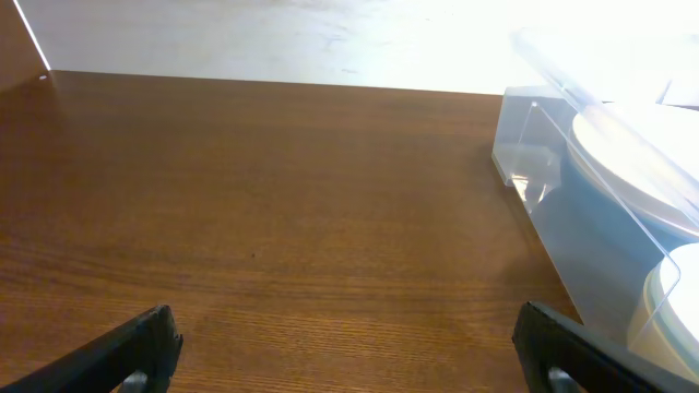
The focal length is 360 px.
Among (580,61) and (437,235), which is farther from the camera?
(580,61)

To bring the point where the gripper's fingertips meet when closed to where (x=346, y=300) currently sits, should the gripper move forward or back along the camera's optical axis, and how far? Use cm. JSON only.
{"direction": "forward", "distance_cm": 16.6}

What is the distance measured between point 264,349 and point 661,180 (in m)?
0.26

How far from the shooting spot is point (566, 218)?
0.28 metres

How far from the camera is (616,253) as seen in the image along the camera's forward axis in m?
0.23

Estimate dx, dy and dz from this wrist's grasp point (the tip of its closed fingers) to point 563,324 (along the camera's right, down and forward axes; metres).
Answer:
(0.048, -0.006, -0.018)

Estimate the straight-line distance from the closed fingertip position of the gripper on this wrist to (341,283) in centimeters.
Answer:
18.1

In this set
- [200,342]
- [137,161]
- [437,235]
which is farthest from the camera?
[137,161]

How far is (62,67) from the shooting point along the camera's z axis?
596 mm

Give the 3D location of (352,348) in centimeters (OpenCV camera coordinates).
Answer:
(0.1, 9.9, 23.2)

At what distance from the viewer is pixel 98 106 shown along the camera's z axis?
19.60 inches

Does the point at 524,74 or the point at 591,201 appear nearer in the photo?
the point at 591,201

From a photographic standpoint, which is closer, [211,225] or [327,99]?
[211,225]

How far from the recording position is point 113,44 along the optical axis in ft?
1.85

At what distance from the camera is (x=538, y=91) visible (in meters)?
0.31

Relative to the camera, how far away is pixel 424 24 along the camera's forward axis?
51.3 cm

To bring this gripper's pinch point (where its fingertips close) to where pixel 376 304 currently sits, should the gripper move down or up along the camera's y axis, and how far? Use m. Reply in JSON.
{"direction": "down", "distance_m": 0.044}

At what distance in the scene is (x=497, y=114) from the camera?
0.51 metres

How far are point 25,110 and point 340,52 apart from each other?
448mm

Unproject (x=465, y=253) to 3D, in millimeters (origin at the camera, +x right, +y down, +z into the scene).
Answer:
(97, 48, 300)

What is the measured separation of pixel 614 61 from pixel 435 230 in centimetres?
26.4

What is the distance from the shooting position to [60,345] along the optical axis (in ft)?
0.75

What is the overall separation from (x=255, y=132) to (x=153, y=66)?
0.916ft

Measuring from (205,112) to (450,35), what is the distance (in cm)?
37.0

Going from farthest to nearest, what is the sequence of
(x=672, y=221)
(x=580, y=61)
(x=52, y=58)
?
(x=52, y=58)
(x=580, y=61)
(x=672, y=221)

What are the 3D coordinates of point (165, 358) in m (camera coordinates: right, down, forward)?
(-0.047, 0.041, 0.089)

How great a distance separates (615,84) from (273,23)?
1.474ft
